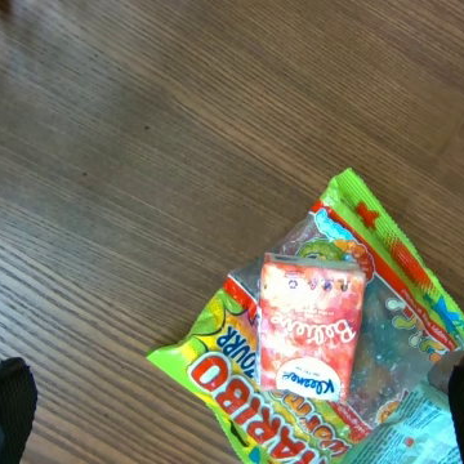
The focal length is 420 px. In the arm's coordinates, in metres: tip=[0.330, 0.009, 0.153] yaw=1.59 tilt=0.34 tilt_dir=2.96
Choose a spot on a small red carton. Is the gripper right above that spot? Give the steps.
Small red carton: at (311, 324)
Where the gripper would land: (224, 252)
Gap right in the image ≈ 0.043 m
Gap up in the image ≈ -0.028 m
Image right, in the arm's axes = (cos(yaw), sin(yaw)) = (cos(1.59), sin(1.59)) = (-0.019, 1.000)
Image up, in the arm's axes = (-sin(yaw), cos(yaw)) = (-1.000, -0.019)
Move = gap right × image right + gap up × image up = 0.043 × (-0.019, 1.000) + (-0.028) × (-1.000, -0.019) = (0.027, 0.044) m
New position = tip + move = (0.330, 0.009) + (0.027, 0.044) = (0.357, 0.053) m
Distance to move = √(0.027² + 0.044²) = 0.052 m
Lined up (within 0.02 m)? 0.052 ≥ 0.02, so no
